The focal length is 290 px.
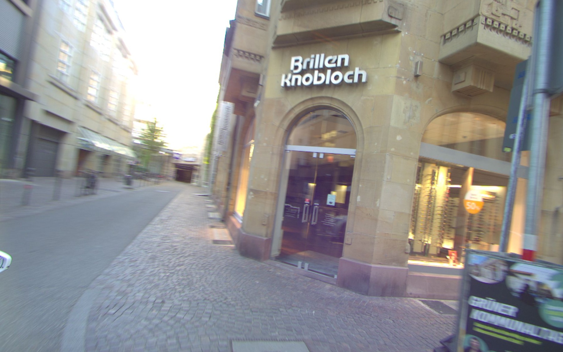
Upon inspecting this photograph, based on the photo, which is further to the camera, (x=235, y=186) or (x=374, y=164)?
(x=235, y=186)

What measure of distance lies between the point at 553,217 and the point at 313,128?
540 centimetres

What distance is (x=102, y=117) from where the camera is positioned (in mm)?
25486

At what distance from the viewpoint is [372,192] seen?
15.7ft

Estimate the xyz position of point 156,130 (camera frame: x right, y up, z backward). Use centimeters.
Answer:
(-1673, 675, -3825)

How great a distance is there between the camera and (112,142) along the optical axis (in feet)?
92.1

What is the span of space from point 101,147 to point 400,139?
24615 millimetres

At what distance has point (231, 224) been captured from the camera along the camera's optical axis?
8.52 m

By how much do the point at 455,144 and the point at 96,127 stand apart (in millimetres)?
26421

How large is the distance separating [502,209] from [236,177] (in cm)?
740

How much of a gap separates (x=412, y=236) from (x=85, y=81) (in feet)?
79.1

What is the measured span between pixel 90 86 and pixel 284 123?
2338 centimetres

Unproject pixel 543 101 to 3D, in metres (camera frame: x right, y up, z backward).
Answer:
(1.85, 0.56, -2.05)

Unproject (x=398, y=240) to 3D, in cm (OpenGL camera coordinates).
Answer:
(191, -91, -480)

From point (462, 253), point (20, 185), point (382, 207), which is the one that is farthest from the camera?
point (20, 185)

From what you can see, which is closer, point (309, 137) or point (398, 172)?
point (398, 172)

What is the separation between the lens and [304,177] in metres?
23.1

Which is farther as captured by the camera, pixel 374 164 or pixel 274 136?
pixel 274 136

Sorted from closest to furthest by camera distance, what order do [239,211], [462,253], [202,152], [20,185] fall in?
[462,253] → [239,211] → [20,185] → [202,152]

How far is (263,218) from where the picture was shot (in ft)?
18.9

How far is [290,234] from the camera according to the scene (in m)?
9.43

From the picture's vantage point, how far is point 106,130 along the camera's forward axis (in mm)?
26900

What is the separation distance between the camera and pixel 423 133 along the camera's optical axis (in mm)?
4916
